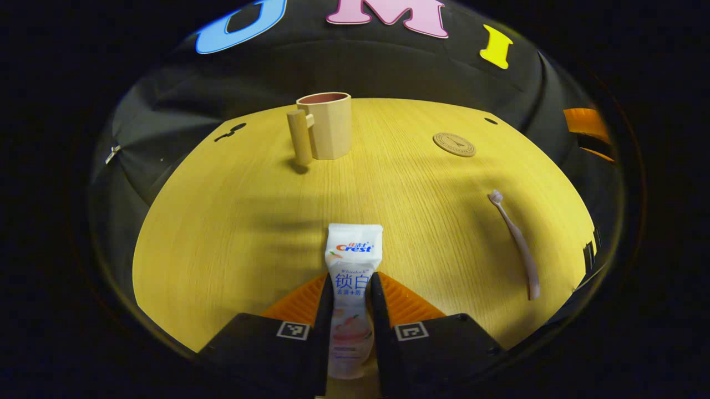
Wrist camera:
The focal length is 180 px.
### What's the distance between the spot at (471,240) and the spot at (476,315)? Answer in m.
~0.097 m

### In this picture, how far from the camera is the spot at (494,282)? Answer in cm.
~12.8 cm

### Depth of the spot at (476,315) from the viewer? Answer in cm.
~10.7 cm

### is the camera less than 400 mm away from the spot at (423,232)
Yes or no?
yes

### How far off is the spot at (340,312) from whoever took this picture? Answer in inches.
~4.1 in

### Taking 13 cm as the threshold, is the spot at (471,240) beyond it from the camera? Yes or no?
yes

